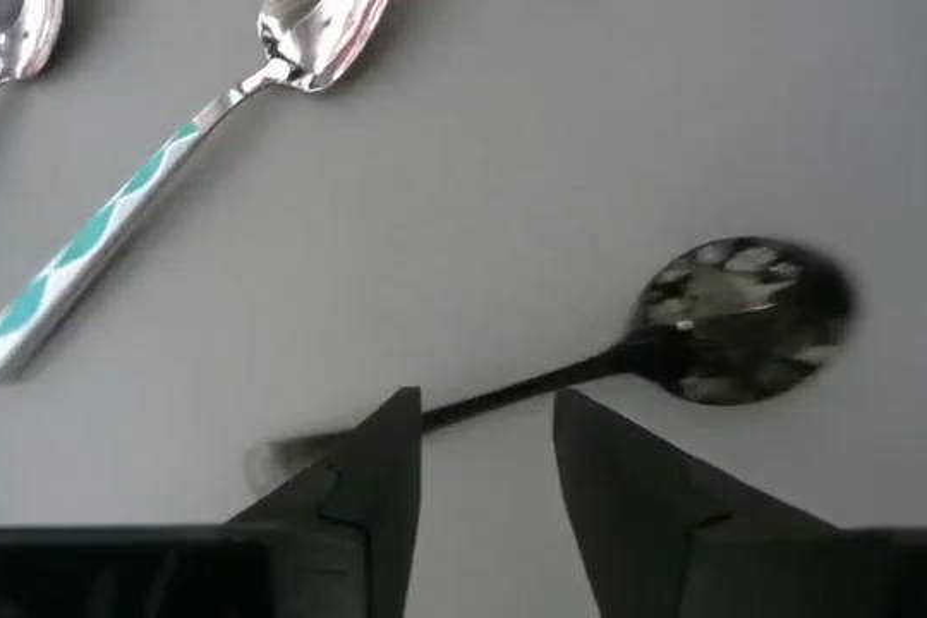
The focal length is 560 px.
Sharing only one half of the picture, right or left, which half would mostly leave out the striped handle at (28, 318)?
Right

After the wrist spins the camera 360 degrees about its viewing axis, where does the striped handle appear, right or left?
Left

